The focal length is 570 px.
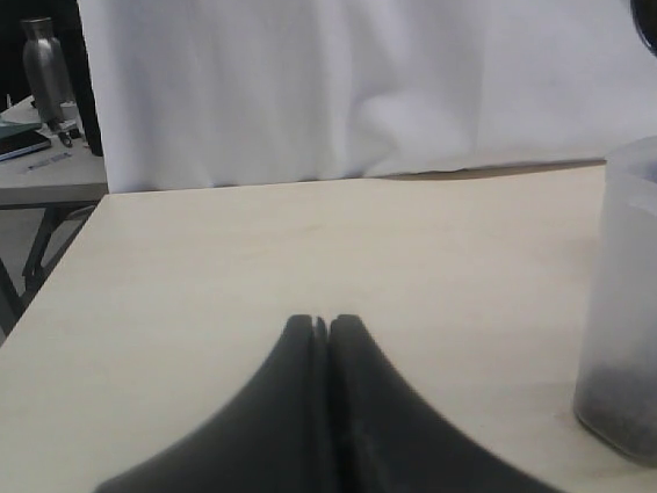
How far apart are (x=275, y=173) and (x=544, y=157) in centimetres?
32.1

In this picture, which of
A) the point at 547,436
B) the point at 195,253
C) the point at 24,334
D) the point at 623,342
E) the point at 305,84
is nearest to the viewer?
the point at 623,342

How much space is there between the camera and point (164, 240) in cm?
56.8

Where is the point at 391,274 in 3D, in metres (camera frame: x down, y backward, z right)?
(0.024, -0.496, 0.055)

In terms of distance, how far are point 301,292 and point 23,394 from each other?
209 mm

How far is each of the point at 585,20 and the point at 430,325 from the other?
0.398 meters

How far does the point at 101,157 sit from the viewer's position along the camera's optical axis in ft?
2.512

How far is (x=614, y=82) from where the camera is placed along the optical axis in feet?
2.117

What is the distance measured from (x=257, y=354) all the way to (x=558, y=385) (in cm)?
20.3

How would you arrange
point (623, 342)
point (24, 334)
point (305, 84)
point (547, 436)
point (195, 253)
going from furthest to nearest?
point (305, 84), point (195, 253), point (24, 334), point (547, 436), point (623, 342)

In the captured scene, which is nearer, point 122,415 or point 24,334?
point 122,415

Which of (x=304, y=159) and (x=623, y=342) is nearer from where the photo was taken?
(x=623, y=342)

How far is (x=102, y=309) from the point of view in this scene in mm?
471

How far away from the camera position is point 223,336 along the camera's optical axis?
1.415 feet

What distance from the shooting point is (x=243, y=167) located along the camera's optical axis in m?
0.662

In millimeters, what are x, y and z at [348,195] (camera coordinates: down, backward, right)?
(-57, -638, 23)

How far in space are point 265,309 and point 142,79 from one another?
30.2 cm

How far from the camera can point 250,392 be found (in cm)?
8.5

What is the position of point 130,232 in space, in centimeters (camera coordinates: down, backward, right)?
(-1.4, -58.5, -20.2)

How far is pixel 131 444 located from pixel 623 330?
279 millimetres

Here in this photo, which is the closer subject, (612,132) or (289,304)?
(289,304)

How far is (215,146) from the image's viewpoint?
646 mm

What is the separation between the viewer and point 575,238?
53.6 cm
